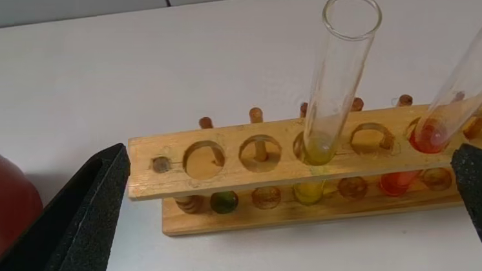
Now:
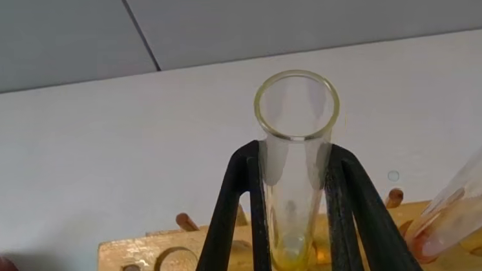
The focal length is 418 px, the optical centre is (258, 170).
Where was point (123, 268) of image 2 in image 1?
[153, 160]
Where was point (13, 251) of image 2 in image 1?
[33, 173]
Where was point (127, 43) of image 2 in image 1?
out of view
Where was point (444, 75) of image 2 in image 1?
[445, 13]
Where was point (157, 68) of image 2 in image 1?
[168, 4]
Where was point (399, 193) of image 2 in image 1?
[409, 98]
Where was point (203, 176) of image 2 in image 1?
[216, 103]
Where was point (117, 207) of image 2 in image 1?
[133, 132]
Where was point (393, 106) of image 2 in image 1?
[397, 41]
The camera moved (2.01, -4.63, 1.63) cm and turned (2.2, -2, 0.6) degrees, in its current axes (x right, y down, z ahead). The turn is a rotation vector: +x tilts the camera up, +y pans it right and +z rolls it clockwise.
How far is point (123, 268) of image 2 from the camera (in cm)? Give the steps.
In image 1: (153, 160)
Lens distortion: small
Corrected for the turn = (153, 160) rotated by (-2.2, 2, -0.6) degrees = (168, 177)
Disparity in y = 177 - 268 = -91 px
Pixels from centre = 177 - 170 = 7 px
Depth = (focal length * move down - pixels from centre * move ahead) / disparity = (418 * (-4.63) - 7 * 1.63) / (-91) = (-1935.34 - 11.41) / (-91) = -1946.75 / (-91) = 21.4 cm
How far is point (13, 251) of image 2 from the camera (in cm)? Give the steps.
In image 1: (33, 173)
Lens distortion: small
Corrected for the turn = (33, 173) rotated by (-2.2, 2, -0.6) degrees = (51, 191)
Disparity in y = 191 - 251 = -60 px
Pixels from centre = 191 - 170 = 21 px
Depth = (focal length * move down - pixels from centre * move ahead) / disparity = (418 * (-4.63) - 21 * 1.63) / (-60) = (-1935.34 - 34.23) / (-60) = -1969.57 / (-60) = 32.8 cm
